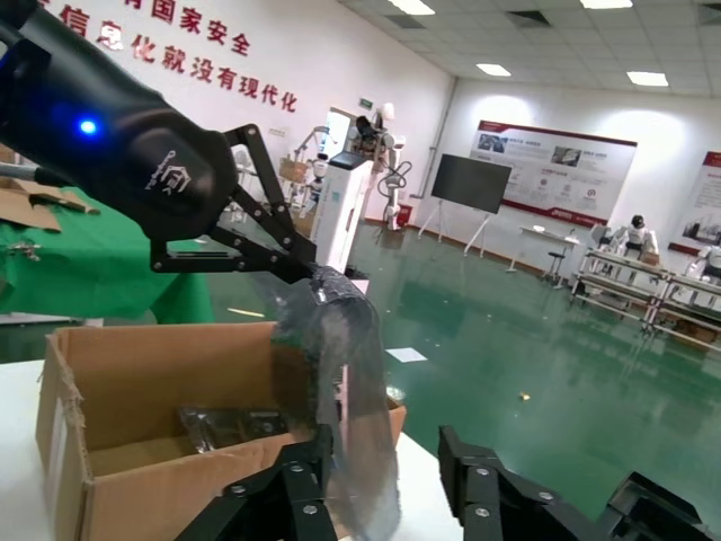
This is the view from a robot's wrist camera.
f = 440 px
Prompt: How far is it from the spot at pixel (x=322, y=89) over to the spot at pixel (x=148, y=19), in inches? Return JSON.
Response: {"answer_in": 92.1}

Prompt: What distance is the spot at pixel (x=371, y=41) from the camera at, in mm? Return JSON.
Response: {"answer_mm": 6568}

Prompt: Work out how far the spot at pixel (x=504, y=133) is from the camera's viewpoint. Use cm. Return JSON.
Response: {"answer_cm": 681.8}

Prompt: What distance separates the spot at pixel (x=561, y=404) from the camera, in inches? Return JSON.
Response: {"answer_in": 109.2}

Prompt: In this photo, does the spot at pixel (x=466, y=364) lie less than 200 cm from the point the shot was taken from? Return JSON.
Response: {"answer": false}

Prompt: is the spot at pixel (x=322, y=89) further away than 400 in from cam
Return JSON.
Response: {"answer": false}

